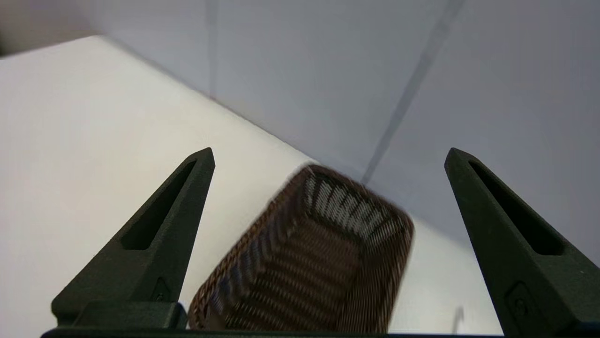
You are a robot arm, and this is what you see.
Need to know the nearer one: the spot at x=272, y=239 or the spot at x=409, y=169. spot at x=272, y=239
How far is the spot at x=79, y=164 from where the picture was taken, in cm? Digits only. 55.6
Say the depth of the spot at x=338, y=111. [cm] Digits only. 53.6
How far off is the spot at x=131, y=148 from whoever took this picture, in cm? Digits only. 60.9
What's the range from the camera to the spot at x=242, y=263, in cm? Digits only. 38.1
